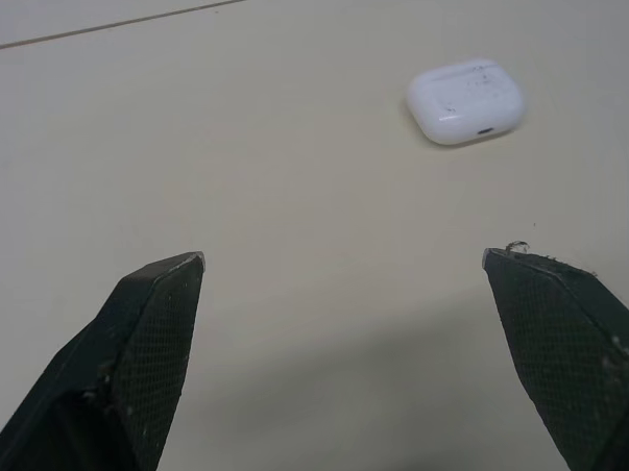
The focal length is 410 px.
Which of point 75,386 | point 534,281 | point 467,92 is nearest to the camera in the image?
point 75,386

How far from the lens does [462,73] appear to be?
19.2cm

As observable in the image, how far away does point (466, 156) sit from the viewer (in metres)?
0.186

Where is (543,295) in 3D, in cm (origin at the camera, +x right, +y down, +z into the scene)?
(4.2, 1.1, 7.5)

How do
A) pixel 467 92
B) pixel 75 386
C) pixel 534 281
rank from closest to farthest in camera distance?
pixel 75 386 → pixel 534 281 → pixel 467 92

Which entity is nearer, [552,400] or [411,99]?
[552,400]

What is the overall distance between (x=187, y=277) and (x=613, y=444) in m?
0.079

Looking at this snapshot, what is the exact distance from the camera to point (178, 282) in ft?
0.270

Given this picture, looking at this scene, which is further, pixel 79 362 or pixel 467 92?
pixel 467 92

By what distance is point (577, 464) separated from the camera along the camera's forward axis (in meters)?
0.066

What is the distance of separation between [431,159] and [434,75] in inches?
1.68

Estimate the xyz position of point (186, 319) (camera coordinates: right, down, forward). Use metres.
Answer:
(-0.027, 0.018, 0.086)

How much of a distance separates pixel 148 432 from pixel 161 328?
0.66 inches

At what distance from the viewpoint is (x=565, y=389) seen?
0.069 metres

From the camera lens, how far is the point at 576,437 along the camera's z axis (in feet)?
0.217

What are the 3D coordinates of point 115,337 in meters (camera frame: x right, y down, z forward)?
(-0.031, 0.016, 0.063)

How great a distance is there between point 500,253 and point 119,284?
0.081 metres

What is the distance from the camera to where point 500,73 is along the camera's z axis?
190mm

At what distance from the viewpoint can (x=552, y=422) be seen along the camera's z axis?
72mm

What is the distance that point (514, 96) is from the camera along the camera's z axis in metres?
0.184

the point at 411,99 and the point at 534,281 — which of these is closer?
the point at 534,281
